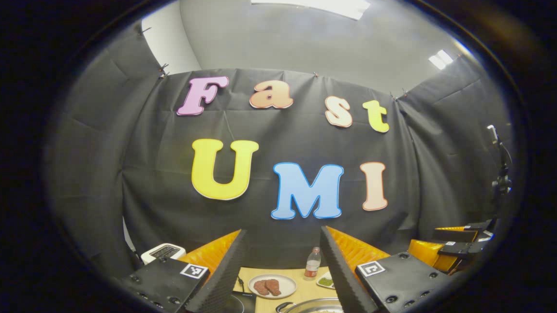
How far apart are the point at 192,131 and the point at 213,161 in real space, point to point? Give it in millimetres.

Just about 245 mm.

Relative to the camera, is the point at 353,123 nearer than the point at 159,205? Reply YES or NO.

NO.

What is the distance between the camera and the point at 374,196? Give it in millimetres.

726 mm or so.

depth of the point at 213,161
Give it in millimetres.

719 mm or so.

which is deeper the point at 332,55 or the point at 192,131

I think the point at 332,55.

